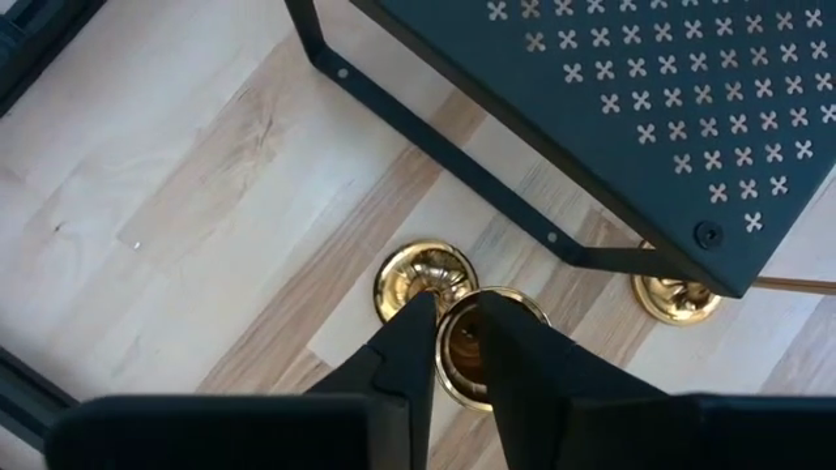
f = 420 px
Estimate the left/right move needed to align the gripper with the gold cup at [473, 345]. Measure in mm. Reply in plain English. 3 mm right, roughly.
